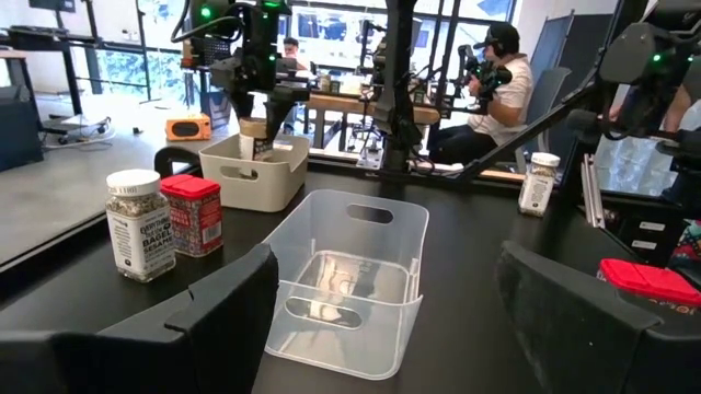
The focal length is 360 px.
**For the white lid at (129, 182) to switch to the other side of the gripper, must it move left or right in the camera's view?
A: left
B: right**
B

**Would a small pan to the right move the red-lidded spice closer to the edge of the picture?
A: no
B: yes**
B

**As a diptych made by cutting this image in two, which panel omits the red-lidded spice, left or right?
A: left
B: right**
B

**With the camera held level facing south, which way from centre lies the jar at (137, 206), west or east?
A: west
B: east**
B

